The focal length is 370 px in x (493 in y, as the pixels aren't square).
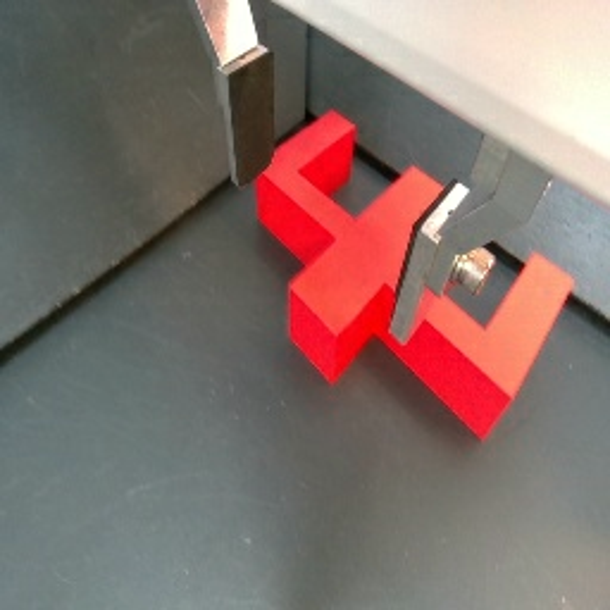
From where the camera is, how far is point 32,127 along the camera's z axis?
0.181m

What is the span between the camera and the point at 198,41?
229 mm

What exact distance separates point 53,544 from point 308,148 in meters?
0.190

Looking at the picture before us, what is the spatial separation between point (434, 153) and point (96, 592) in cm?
24.5

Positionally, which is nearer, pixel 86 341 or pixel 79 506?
pixel 79 506

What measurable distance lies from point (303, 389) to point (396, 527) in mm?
60

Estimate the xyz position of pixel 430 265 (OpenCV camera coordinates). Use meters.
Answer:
(0.041, -0.010, 0.115)

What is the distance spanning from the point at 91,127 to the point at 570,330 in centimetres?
26.8

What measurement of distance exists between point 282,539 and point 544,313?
136mm

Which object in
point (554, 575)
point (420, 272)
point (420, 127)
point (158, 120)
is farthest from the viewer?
point (420, 127)

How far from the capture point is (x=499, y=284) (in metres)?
0.213

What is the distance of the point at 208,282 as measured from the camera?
20.9 cm

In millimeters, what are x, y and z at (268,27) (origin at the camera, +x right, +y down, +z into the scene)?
(-21, -146, 257)

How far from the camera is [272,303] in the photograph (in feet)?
0.666

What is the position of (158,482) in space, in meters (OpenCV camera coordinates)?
(-0.059, 0.055, 0.156)

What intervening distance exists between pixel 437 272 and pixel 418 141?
0.152m

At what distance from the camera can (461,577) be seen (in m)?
0.142

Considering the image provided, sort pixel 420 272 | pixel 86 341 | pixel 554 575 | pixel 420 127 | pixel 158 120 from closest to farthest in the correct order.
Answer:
1. pixel 420 272
2. pixel 554 575
3. pixel 86 341
4. pixel 158 120
5. pixel 420 127

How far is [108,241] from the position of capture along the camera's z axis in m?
0.201

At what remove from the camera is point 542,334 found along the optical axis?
0.524 ft

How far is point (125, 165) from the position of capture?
20.6cm

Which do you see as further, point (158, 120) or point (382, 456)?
point (158, 120)

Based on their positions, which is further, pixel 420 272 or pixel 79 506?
pixel 79 506
